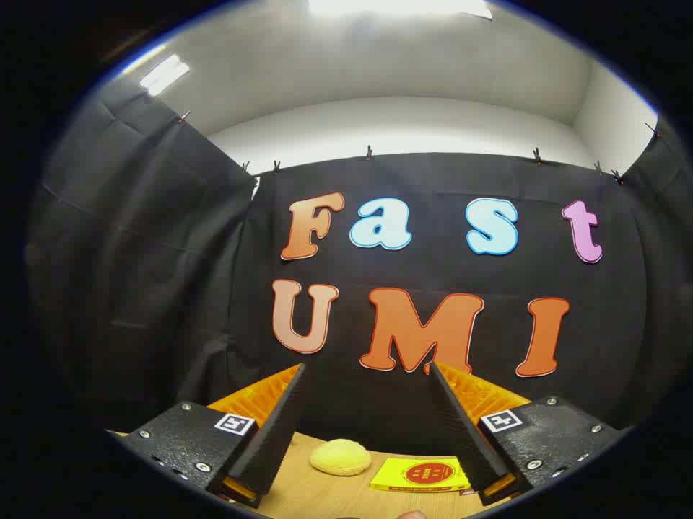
(1) In this picture, how far from the camera is the spot at pixel column 382, row 266 in cm?
Solution: 85 centimeters.
(2) the depth at the spot at pixel column 260, row 189 in cm?
Solution: 132 centimeters.
(3) Is the spot at pixel column 460, row 301 more than 29 centimeters from where the picture was taken? (yes/no)
Solution: Yes.
(4) What's nearer the camera in this picture, the spot at pixel column 280, row 214 or the spot at pixel column 205, row 312?
Solution: The spot at pixel column 205, row 312.
(5) What's the depth of the spot at pixel column 247, row 114 in this frame in cm?
Solution: 213 centimeters.
(6) Report the depth value at the spot at pixel column 369, row 105. In cm, please.
Solution: 177 centimeters.
